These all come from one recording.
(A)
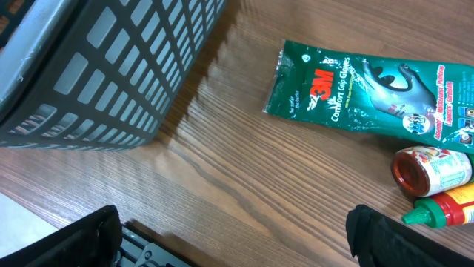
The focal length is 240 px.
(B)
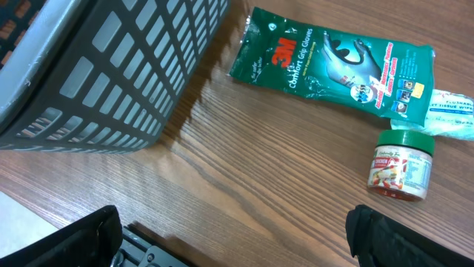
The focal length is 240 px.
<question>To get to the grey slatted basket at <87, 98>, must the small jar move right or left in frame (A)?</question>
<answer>left</answer>
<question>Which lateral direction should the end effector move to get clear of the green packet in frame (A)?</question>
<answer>left</answer>
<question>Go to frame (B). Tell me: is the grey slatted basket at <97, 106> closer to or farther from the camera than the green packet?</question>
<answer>closer</answer>
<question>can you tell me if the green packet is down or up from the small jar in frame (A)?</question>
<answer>up</answer>
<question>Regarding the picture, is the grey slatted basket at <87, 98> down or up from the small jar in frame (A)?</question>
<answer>up</answer>
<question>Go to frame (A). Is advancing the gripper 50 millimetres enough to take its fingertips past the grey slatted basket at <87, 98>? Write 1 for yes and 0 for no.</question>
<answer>0</answer>
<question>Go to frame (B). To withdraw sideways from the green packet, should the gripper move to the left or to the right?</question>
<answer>left</answer>
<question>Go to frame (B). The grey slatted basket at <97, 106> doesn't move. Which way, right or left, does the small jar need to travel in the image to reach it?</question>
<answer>left</answer>
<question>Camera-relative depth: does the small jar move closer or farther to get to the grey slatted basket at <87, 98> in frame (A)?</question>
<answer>closer</answer>
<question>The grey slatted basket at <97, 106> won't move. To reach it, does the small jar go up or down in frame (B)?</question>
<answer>up</answer>
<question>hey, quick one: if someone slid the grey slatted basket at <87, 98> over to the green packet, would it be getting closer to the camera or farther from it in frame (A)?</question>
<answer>farther</answer>
